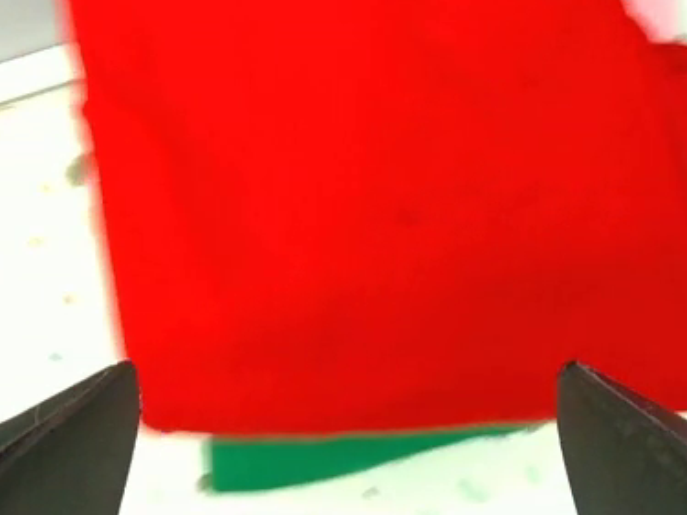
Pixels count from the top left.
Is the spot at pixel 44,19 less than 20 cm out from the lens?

No.

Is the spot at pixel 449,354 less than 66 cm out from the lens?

Yes.

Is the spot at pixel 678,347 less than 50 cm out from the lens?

Yes.

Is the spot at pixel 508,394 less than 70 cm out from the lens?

Yes.

